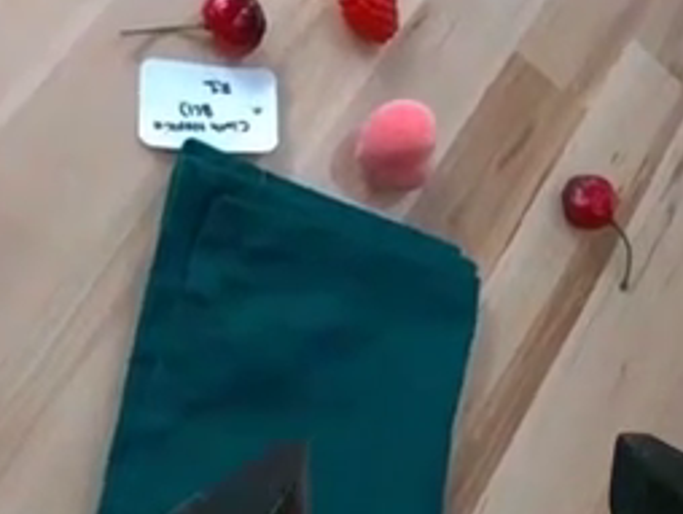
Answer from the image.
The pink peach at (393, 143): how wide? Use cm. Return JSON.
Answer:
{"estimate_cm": 3.1}
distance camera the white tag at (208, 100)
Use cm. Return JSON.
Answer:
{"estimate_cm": 32.4}
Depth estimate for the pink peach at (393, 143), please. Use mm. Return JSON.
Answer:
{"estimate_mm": 327}
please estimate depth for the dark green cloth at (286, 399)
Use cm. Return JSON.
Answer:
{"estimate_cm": 31.5}
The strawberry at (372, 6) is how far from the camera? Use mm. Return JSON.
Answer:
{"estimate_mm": 339}
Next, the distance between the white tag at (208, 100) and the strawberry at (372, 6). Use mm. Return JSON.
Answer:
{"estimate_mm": 75}
